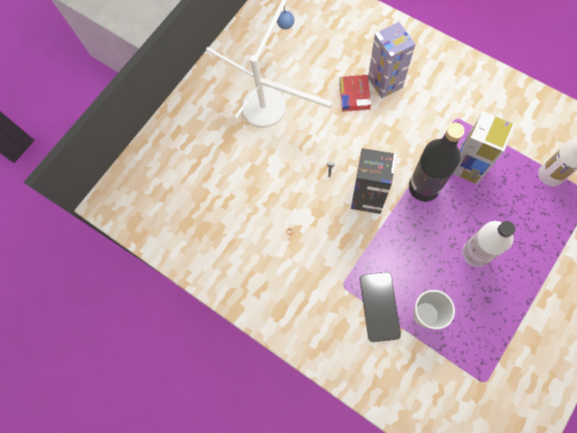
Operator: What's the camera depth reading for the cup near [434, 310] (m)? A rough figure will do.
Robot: 1.2 m
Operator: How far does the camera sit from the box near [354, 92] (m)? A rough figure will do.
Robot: 1.3 m
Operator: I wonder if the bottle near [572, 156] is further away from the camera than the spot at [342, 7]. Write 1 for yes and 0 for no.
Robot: 0
